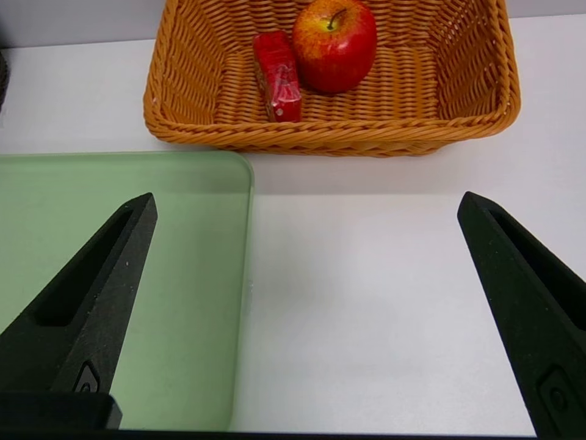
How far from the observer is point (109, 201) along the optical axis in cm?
39.5

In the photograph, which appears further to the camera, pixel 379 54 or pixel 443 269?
pixel 379 54

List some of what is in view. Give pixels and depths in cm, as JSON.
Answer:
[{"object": "orange-tan basket", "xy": [332, 131], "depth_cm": 30.3}, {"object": "table", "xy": [367, 294], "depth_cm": 34.6}]

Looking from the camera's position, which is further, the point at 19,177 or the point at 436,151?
the point at 19,177

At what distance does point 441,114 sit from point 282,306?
0.763 feet

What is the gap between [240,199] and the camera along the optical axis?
0.39m

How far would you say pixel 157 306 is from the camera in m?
0.35

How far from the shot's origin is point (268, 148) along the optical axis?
0.39 meters

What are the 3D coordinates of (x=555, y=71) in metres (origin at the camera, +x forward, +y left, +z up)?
(0.435, -0.278, 0.157)

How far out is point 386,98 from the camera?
40.3 cm

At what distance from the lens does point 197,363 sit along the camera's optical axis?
328 millimetres

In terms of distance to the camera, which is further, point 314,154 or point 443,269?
point 314,154

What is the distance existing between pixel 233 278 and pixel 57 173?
233 mm

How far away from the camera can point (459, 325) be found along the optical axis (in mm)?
333

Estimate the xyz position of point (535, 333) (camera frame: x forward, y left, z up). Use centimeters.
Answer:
(8.9, -5.3, -2.5)

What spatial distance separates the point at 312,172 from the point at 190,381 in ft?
0.72

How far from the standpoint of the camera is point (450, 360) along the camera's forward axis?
0.32 metres

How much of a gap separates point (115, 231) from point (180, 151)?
1.090 ft
